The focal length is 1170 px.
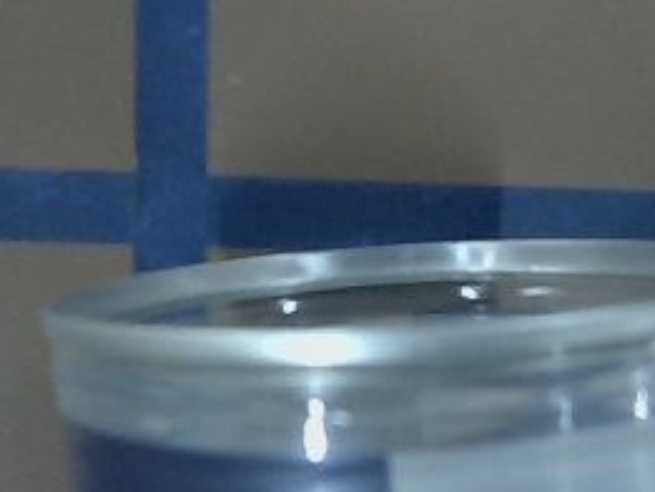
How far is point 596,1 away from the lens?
163mm

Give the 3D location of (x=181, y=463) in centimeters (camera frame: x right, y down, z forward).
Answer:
(-1.5, 2.2, 11.9)

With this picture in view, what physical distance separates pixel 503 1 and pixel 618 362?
0.059m

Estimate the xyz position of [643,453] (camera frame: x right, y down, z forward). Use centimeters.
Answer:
(3.4, 2.2, 12.5)

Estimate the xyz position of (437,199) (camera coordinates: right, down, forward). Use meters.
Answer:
(0.015, -0.006, 0.163)

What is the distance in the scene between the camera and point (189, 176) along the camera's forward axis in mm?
160

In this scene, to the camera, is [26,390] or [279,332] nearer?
[279,332]

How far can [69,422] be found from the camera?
0.471 feet

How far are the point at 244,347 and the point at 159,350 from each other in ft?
0.038

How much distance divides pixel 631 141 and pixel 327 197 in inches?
1.72

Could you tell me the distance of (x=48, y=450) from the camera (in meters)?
0.161

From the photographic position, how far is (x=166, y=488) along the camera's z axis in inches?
4.75

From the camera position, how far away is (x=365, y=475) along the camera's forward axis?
0.368ft

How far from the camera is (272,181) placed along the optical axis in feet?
0.529

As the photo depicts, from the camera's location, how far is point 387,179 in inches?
6.40

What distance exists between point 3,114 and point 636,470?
94 millimetres

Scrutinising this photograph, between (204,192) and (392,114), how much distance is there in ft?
0.092

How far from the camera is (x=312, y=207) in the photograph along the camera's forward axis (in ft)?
0.531

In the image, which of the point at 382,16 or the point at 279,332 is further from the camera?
the point at 382,16

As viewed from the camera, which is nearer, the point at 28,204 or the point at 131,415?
the point at 131,415

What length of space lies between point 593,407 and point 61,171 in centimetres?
7.9
